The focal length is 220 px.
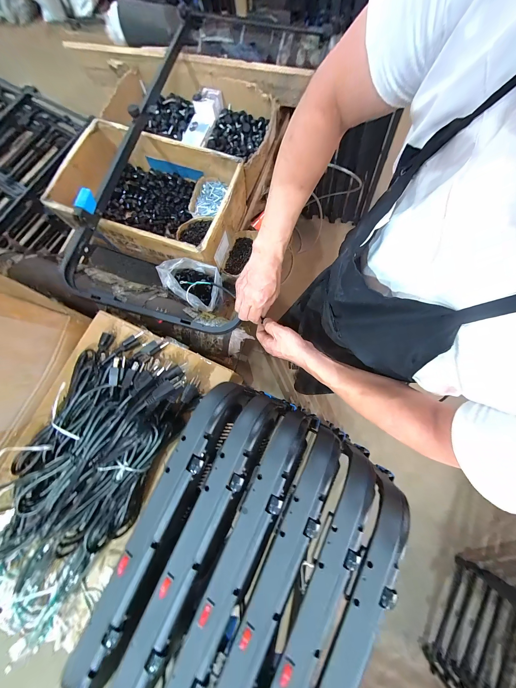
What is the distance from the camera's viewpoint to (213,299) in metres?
0.633

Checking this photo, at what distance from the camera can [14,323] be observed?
381mm

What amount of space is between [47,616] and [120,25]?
5.963 feet

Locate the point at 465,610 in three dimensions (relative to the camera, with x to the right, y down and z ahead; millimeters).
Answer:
(1071, 1373, 1142)

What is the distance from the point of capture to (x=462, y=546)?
116.7 centimetres

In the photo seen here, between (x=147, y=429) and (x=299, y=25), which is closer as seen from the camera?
(x=147, y=429)

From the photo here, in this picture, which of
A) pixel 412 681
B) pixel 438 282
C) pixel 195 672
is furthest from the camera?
pixel 412 681

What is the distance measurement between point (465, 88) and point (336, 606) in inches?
22.84

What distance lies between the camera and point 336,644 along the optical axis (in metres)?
0.300

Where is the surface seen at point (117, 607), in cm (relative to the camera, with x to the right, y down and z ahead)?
(-19.0, 35.6, 30.0)

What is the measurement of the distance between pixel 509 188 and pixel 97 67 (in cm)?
145.3

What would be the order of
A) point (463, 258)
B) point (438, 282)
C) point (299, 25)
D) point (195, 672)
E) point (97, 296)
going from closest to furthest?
point (463, 258) < point (438, 282) < point (195, 672) < point (97, 296) < point (299, 25)

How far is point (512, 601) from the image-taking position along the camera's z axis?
3.345 feet

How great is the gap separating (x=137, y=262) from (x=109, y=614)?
0.889m

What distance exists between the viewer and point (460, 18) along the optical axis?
0.171 meters

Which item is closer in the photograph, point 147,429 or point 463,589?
point 147,429

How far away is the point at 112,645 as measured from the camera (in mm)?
292

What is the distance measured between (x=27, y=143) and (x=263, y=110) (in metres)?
1.741

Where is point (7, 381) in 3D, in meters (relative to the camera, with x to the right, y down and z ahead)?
(-0.449, 0.066, 0.396)

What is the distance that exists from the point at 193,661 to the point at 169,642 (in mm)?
37

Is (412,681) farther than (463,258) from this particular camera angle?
Yes

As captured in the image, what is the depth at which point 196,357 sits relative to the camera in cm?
47.3

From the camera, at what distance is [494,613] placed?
1.197 meters
